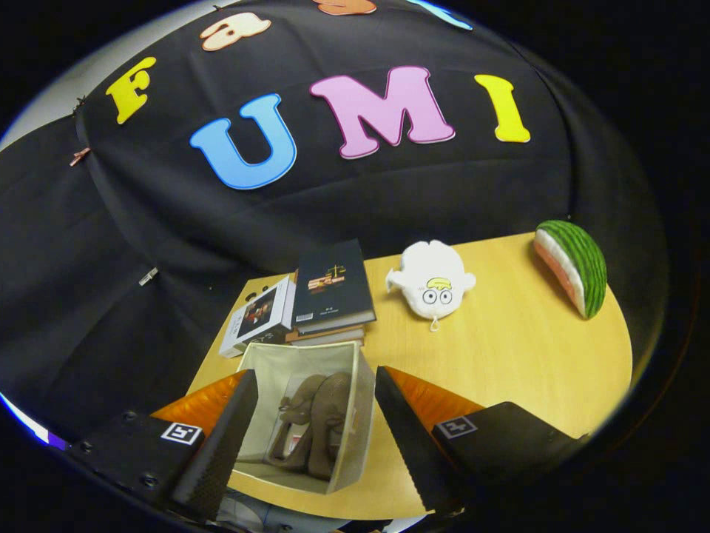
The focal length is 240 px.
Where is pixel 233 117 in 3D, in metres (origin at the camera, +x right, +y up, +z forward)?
(-0.341, 0.531, 0.534)

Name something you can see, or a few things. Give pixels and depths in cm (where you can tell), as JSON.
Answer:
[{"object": "watermelon-slice toy", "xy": [573, 266]}, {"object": "white plush toy", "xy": [433, 280], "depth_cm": 48.6}, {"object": "counter", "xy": [503, 347], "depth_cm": 39.9}, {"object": "open storage box", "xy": [355, 414], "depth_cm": 25.0}]

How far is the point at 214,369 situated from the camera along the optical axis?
0.555m

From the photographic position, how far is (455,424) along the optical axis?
0.071 metres

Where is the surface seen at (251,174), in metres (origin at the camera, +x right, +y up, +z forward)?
(-0.315, 0.342, 0.671)

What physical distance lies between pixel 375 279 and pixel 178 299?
0.896m

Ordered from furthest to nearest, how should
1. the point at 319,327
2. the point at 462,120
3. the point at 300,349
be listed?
the point at 462,120 → the point at 319,327 → the point at 300,349

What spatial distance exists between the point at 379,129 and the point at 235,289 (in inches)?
36.22

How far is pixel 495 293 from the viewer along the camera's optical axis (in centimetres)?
52.8

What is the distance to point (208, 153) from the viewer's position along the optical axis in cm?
60.4

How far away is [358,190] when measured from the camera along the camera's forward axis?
2.381ft

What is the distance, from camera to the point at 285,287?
1.928 feet

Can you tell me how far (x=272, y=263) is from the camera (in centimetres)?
89.8

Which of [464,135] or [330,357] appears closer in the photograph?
[330,357]

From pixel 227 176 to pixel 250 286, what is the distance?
496 millimetres

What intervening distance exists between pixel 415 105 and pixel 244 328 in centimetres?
86.2

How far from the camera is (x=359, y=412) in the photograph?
271 millimetres

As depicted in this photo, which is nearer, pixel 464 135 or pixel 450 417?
pixel 450 417
